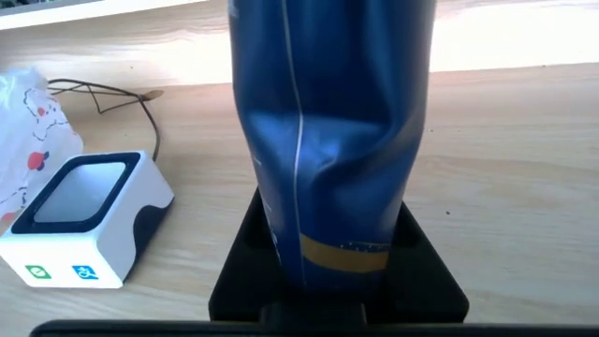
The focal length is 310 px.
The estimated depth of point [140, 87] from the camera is 62.6 cm.
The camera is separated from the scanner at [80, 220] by 24.5 cm.
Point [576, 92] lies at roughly 35.8 cm from the camera.
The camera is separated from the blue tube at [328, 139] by 4.9 cm.
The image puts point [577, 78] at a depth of 37.8 cm.
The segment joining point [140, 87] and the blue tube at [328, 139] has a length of 68.6 cm.
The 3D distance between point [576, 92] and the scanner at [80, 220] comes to 53.3 cm.
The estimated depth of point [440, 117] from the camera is 36.9 cm.
